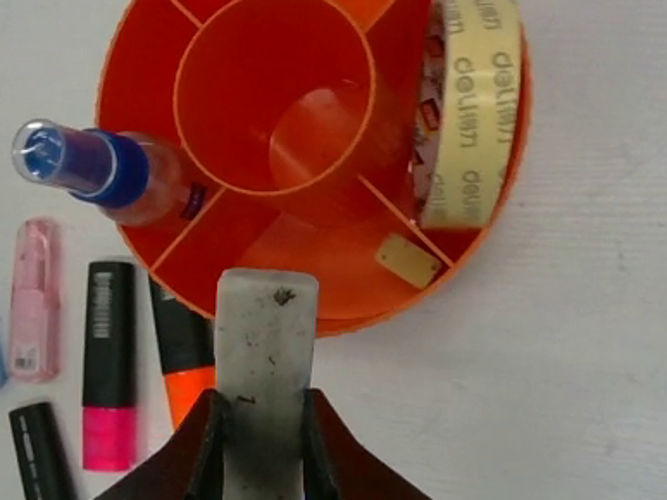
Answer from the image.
Q: Range to the central cup at pixel 276,90?
A: ~26.5 centimeters
Q: From where the camera sits, does the small cream block at pixel 407,259 lie nearer than the cream tape roll at pixel 474,99?
A: no
Q: The blue-capped pen at pixel 93,168 is how far from the cream tape roll at pixel 474,99?
A: ~10.3 centimeters
